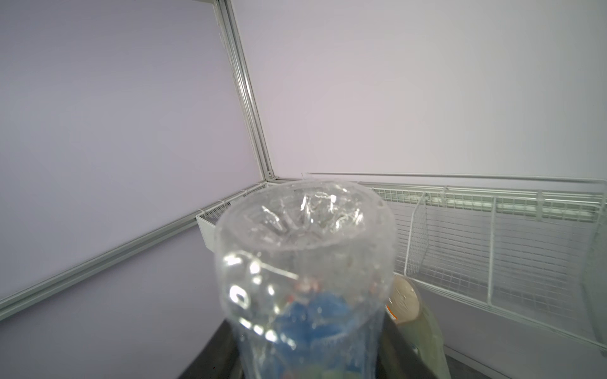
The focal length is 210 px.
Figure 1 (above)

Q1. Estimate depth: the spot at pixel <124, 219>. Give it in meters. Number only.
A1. 0.524

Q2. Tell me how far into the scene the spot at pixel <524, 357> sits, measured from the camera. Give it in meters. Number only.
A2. 0.428

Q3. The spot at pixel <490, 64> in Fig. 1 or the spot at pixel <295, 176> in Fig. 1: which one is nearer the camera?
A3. spot at pixel <490, 64> in Fig. 1

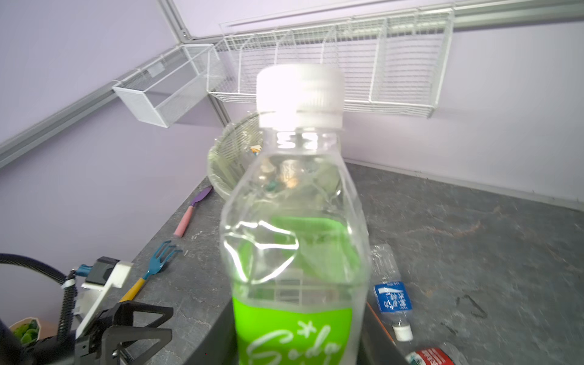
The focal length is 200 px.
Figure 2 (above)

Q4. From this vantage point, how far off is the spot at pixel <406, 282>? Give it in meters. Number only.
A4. 0.460

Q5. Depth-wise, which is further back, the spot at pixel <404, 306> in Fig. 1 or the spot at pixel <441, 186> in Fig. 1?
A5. spot at pixel <441, 186> in Fig. 1

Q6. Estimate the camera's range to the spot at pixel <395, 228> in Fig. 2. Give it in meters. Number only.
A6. 0.541

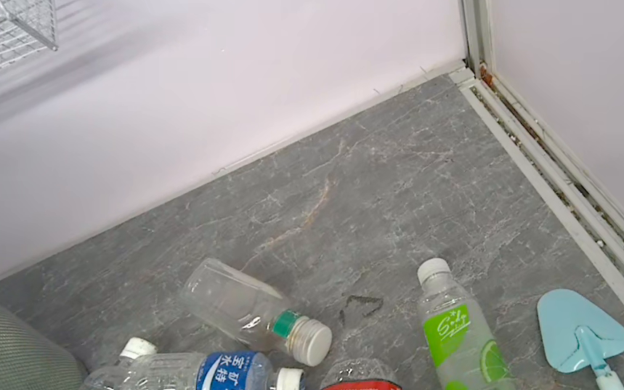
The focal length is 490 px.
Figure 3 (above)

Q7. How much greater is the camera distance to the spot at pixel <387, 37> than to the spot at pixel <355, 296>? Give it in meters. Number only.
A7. 0.183

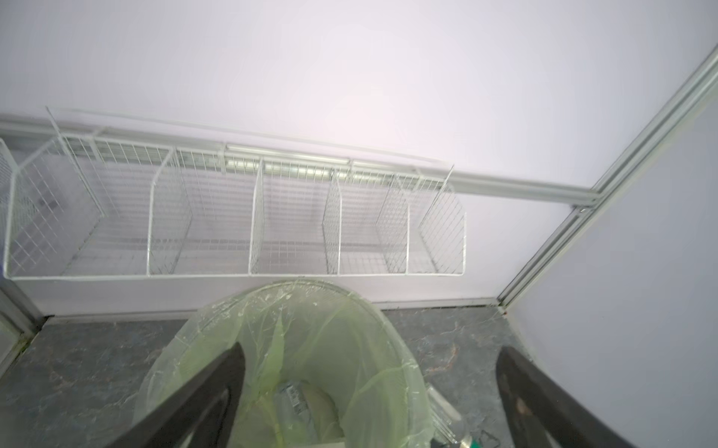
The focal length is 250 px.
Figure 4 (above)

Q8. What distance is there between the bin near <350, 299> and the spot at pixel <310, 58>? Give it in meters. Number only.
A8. 0.315

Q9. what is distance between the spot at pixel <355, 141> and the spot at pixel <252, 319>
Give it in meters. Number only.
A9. 0.295

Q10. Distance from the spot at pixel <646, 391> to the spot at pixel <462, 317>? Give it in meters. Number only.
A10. 0.383

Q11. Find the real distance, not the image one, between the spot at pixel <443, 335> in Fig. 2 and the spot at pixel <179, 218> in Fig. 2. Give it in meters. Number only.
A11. 0.785

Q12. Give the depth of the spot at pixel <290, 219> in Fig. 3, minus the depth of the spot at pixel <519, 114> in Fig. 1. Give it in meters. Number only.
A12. 0.321

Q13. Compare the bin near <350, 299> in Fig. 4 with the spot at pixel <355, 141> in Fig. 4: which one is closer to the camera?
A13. bin near <350, 299> in Fig. 4

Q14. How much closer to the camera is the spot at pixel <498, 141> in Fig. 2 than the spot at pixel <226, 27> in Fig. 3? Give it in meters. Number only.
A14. 0.174

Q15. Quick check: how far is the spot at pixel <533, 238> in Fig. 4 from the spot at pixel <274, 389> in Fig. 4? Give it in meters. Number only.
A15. 0.727

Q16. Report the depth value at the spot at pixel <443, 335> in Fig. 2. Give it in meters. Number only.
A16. 0.392

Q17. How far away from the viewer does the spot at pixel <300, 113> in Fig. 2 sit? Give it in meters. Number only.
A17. 0.064

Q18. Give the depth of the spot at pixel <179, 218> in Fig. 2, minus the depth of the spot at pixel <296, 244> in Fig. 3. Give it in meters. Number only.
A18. 0.117

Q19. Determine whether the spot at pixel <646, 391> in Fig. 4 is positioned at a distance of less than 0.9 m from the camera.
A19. yes

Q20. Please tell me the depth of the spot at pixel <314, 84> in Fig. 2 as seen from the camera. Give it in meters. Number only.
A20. 0.063

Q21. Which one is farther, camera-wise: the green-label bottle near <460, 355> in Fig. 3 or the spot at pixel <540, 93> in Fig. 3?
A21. spot at pixel <540, 93> in Fig. 3

